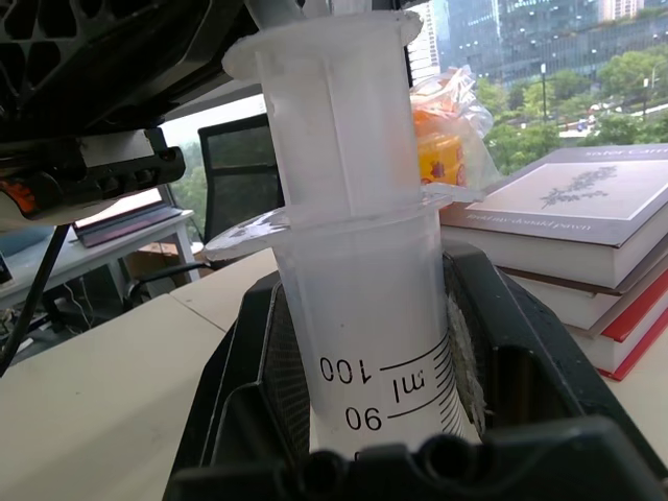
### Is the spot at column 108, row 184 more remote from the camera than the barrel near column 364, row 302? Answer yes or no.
Yes.

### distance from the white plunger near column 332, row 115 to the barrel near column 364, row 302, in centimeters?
3.3 centimetres.

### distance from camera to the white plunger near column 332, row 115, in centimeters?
7.0 centimetres.

